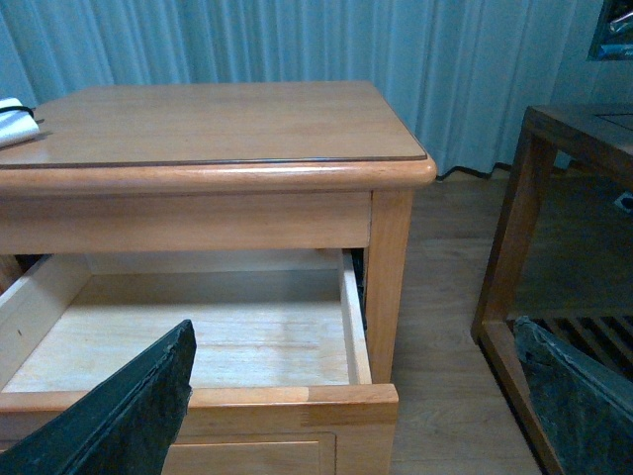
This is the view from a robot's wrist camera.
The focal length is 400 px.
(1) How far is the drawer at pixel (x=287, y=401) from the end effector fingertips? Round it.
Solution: 0.16 m.
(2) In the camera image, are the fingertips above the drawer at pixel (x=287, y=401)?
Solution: Yes.
